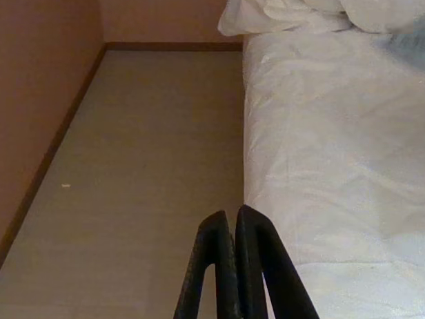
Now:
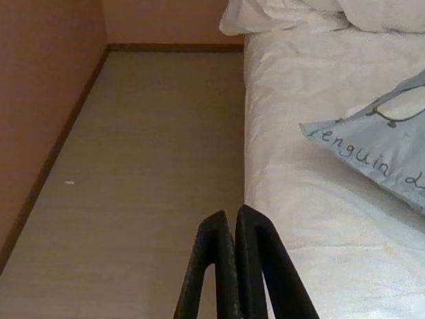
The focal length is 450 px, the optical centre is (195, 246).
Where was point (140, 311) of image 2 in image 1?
[137, 318]
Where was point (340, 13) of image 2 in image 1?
[342, 13]
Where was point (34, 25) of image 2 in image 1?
[29, 25]
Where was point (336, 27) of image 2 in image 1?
[338, 28]
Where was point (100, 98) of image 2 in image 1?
[96, 98]
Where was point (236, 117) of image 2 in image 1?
[235, 117]
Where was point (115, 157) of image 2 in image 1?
[112, 159]
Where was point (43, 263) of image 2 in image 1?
[38, 269]
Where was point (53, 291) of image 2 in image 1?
[48, 298]
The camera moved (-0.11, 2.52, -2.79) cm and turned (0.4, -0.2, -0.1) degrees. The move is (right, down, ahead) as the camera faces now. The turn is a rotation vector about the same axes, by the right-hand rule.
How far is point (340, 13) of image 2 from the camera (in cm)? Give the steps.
Same point in image 1: (342, 13)
Lens distortion: small
With the camera's turn undone = (342, 13) rotated by (-0.4, 0.2, 0.1) degrees = (344, 17)
Parallax in x = 344 - 340 = 4 px, too small to triangulate
Depth ≈ 110.9 cm
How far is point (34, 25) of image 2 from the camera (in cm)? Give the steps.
Same point in image 1: (29, 25)
Lens distortion: small
With the camera's turn undone = (29, 25) rotated by (-0.4, 0.2, 0.1) degrees = (32, 29)
Parallax in y = 29 - 25 = 4 px, too small to triangulate
Depth ≈ 152.2 cm
